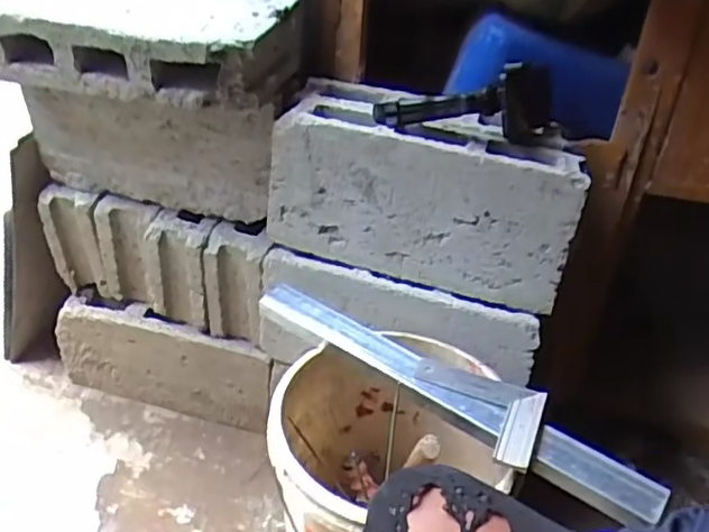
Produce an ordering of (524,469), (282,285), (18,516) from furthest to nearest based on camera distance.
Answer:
1. (18,516)
2. (282,285)
3. (524,469)

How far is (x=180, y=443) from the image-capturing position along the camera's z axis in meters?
1.17

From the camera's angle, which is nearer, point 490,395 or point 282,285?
point 490,395

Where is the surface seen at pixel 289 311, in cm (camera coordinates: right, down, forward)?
(-8.7, 6.1, 89.4)

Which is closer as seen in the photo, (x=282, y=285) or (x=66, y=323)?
(x=282, y=285)

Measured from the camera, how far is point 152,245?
1.03 m

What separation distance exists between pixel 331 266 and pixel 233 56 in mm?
315

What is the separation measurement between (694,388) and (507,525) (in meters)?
1.00

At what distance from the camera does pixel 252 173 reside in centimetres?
96.6

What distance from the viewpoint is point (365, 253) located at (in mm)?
916

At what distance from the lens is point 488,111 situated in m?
0.87

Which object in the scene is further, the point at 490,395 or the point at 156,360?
the point at 156,360

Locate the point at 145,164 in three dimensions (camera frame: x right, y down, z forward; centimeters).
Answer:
(-31.0, -15.1, 98.6)

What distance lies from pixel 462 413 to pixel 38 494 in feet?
2.36

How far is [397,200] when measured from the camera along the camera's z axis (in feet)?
2.84

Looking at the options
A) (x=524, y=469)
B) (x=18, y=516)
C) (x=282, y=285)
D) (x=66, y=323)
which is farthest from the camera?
(x=66, y=323)

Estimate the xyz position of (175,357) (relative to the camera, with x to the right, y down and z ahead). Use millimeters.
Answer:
(-307, 157, 1140)

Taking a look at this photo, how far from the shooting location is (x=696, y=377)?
1.24 m

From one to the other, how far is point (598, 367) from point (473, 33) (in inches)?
24.81

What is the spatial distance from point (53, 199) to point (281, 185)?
1.390ft

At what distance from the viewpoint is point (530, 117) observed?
3.276 feet

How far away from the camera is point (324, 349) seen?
2.820 feet

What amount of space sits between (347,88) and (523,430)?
1.816 feet
